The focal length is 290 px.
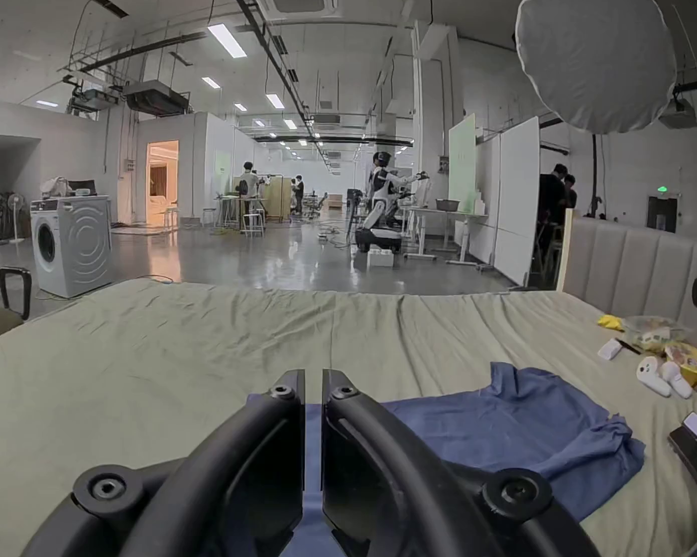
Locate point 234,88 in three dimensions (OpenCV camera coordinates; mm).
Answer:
(-2957, -5101, 6091)

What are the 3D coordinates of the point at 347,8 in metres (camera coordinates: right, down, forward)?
(0.185, -5.394, 4.033)

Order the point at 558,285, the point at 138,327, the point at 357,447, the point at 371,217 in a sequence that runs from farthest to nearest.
the point at 371,217, the point at 558,285, the point at 138,327, the point at 357,447

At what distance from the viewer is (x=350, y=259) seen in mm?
4019

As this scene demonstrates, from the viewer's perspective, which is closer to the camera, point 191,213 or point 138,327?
point 138,327

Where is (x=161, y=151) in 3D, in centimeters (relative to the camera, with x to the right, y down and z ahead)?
(-490.0, -329.5, 593.3)

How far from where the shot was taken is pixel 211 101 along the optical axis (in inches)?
242.10

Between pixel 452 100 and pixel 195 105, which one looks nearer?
pixel 452 100

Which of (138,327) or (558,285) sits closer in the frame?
(138,327)

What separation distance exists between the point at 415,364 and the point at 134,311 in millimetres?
813

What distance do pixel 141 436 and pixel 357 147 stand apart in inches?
295.41

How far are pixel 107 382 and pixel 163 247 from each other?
4.637 m

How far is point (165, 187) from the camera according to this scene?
20.478 ft

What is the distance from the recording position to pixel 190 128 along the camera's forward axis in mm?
5763

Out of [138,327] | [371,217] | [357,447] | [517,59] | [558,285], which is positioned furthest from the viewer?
[517,59]

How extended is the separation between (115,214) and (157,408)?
24.622ft

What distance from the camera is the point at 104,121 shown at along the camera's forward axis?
469.7 centimetres

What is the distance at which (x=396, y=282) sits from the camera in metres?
3.087

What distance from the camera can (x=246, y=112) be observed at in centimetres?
679.6

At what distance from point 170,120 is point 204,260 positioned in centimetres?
506.0

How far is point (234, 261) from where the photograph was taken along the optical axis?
11.940 feet

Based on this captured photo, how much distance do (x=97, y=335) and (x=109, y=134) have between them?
306.81 inches

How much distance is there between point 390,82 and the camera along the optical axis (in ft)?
19.764
